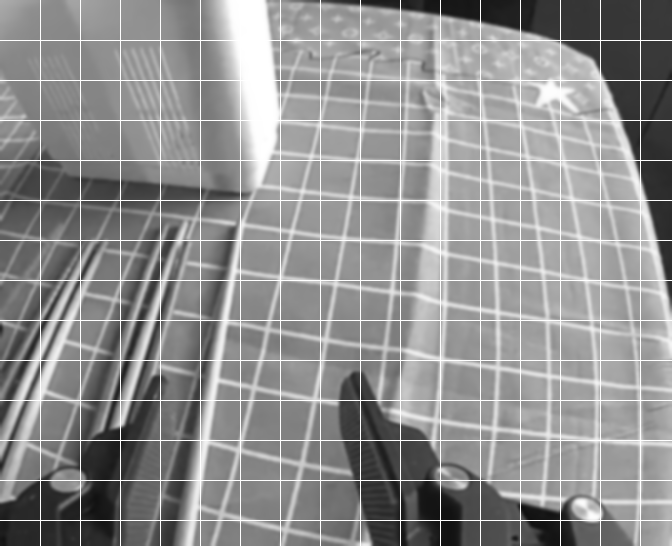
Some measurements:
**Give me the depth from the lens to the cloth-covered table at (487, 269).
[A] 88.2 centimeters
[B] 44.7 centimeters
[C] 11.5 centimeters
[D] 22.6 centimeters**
D

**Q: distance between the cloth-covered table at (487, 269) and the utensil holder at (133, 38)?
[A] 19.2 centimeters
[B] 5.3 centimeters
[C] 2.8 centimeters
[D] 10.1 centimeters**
A

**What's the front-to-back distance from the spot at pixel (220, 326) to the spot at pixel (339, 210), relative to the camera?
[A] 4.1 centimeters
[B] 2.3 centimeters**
A

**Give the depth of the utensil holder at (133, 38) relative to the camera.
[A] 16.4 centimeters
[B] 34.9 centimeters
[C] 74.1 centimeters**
A

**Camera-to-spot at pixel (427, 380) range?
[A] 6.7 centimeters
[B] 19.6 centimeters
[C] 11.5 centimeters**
B

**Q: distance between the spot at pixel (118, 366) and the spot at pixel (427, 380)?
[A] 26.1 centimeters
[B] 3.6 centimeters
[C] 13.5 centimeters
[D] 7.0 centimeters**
C

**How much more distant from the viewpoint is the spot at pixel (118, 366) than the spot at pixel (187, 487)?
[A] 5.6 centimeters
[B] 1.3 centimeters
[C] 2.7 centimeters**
C

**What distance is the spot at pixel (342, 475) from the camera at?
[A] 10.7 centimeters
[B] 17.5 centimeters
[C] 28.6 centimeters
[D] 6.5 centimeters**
B

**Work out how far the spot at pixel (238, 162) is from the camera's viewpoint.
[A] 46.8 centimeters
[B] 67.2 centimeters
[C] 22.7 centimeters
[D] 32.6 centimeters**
C

